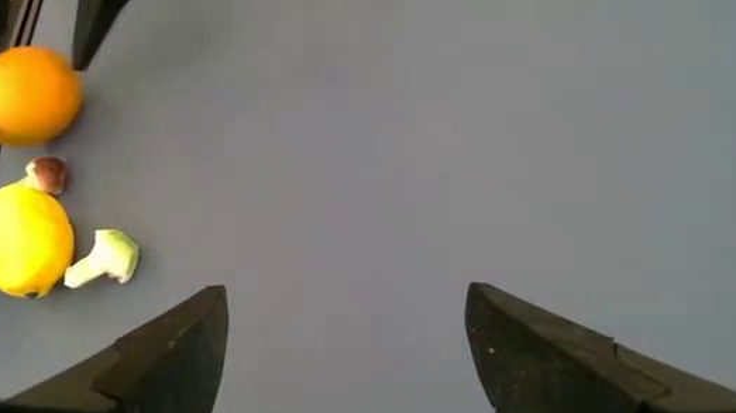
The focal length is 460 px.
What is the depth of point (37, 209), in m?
0.246
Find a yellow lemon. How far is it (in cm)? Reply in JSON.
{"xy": [19, 227], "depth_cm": 23.8}
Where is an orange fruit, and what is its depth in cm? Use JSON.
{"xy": [23, 88], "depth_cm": 28.1}
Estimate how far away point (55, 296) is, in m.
0.261
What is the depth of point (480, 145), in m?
0.239
